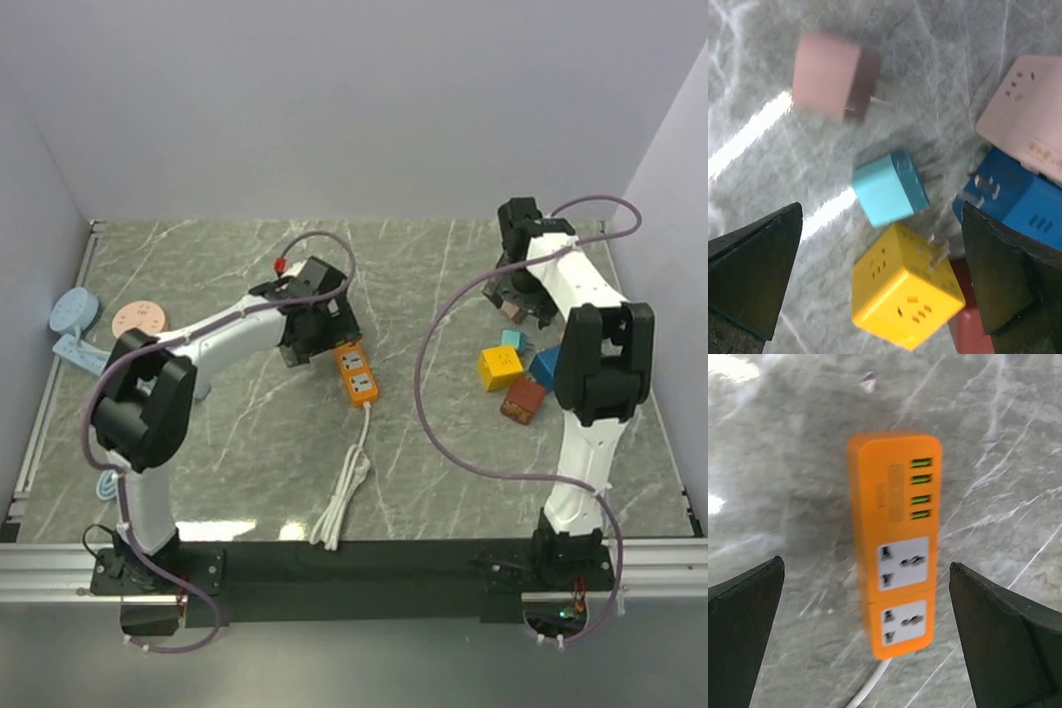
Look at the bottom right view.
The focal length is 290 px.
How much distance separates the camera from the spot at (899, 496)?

16.6 centimeters

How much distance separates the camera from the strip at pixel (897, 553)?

18.1 centimeters

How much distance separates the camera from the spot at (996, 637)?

9.1 centimeters

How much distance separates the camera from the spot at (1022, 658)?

7.5 centimeters

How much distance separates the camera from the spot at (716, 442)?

15.2 centimeters

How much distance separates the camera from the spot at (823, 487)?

18.1 centimeters

